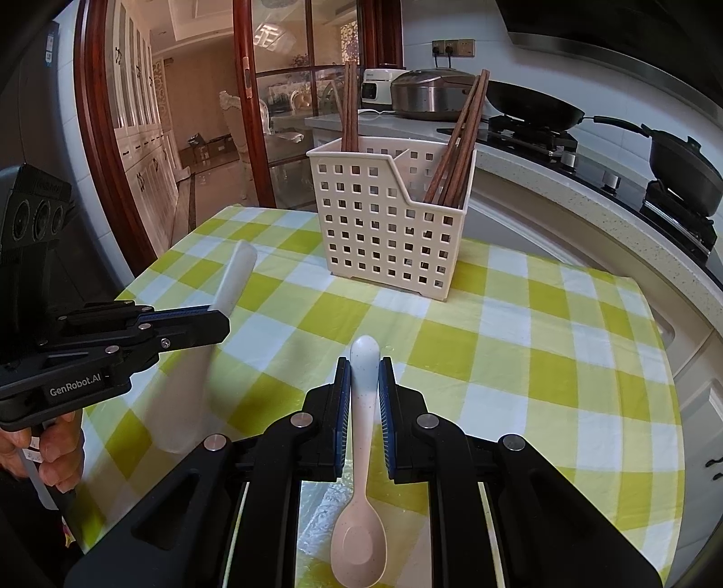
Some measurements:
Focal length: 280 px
Prompt: Tell me the distance from the camera to the point at column 173, row 186. Don't use digits.
Response: two hundred sixty-nine centimetres

Prompt: What's the distance from my viewpoint to the point at column 309, row 437? Don't use digits.
Response: seven centimetres

Prompt: Camera-to-point at column 240, row 154 range? Don't use digits.
Response: two hundred thirteen centimetres

Prompt: Identify the one closer to the camera: the point at column 296, row 83 or the point at column 183, row 333.
Response: the point at column 183, row 333

Prompt: i need the depth for the point at column 429, row 157
Don't use digits.
Response: twenty-six centimetres

Prompt: What distance separates the point at column 169, row 363 from the camera? Don't use digits.
Response: twenty-four centimetres

